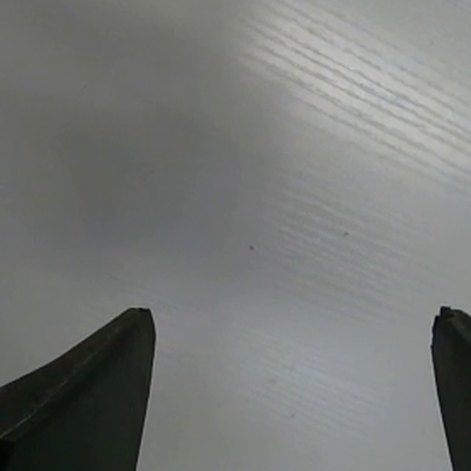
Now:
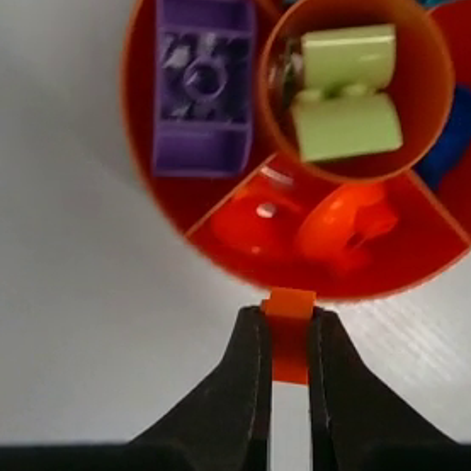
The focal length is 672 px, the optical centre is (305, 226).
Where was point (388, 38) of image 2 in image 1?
out of view
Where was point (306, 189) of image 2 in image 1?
out of view
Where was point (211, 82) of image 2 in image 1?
out of view
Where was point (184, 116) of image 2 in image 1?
out of view
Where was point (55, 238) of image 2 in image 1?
out of view
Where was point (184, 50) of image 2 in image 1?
out of view
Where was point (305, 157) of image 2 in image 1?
out of view
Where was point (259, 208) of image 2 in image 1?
out of view
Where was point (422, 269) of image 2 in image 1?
out of view
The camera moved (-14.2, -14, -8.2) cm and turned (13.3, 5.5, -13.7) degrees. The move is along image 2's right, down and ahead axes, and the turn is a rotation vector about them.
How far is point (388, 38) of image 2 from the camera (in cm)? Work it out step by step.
Same point in image 1: out of view, so can't triangulate
Depth by eye ≈ 22.8 cm
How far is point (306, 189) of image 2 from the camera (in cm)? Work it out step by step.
Same point in image 1: out of view, so can't triangulate
Depth by eye ≈ 25.7 cm
